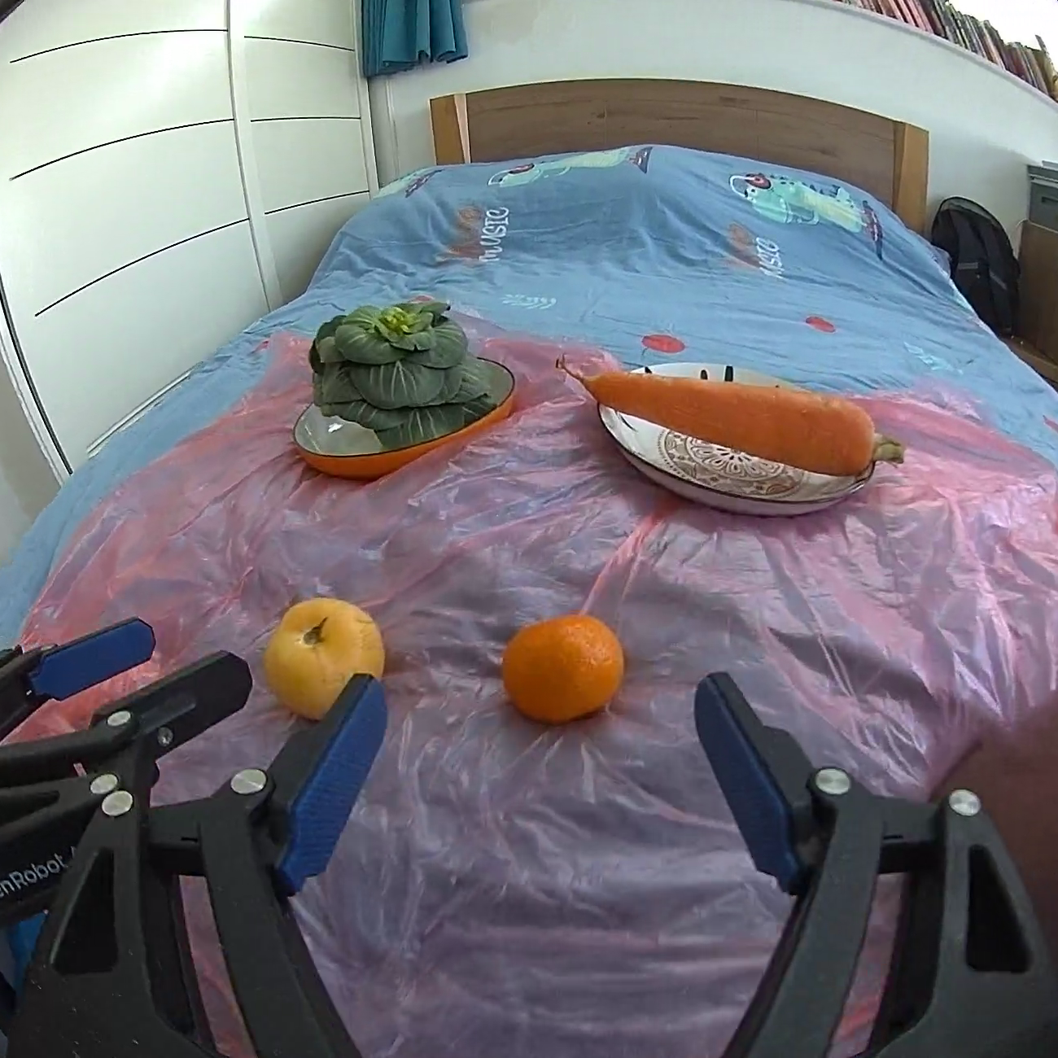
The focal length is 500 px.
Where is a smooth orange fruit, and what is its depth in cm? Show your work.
Pixel: (561, 670)
Edge pixels: (504, 685), (621, 653)
Size in pixels = sqrt((621 - 504)^2 + (685 - 653)^2) = 121 px
True size ≈ 4.5 cm
Depth = focal length * true size / size in pixels = 500 * 4.5 / 121 = 18.6 cm
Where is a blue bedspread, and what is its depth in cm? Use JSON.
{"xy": [652, 255], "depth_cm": 74.1}
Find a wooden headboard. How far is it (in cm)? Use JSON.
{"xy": [471, 130], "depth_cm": 117.4}
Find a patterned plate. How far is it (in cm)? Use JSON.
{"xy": [724, 479], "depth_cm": 26.4}
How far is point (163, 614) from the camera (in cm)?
22.3
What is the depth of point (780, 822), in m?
0.063
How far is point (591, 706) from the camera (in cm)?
17.4
